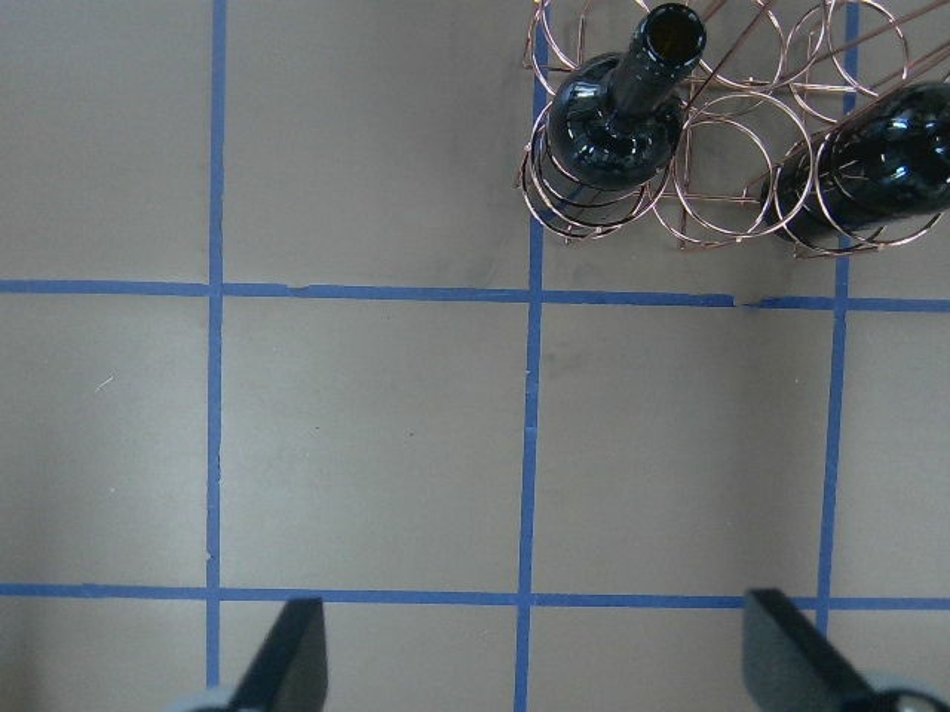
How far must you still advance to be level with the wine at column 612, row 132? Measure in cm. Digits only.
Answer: 20.0
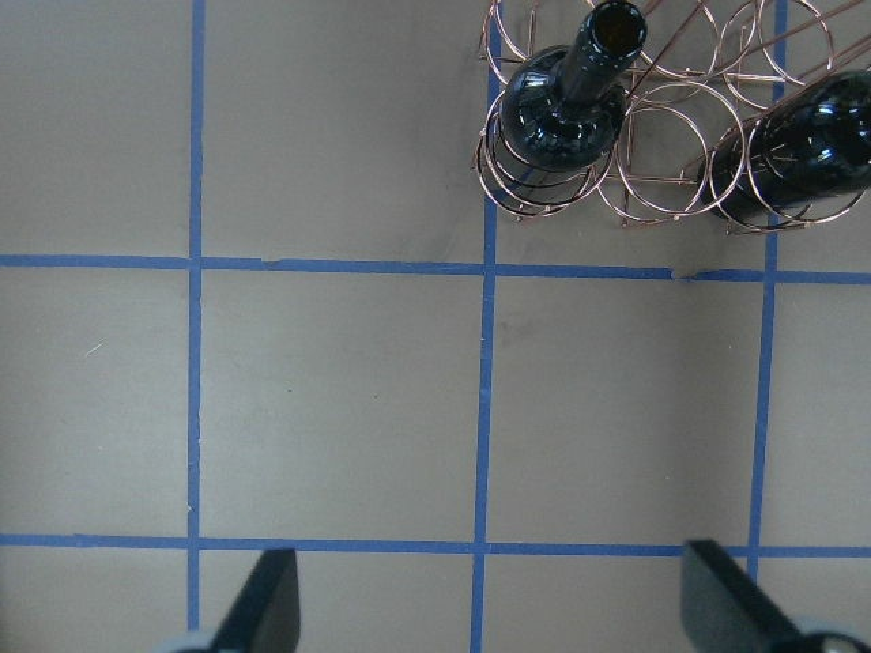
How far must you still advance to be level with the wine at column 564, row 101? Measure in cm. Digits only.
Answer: 18.9
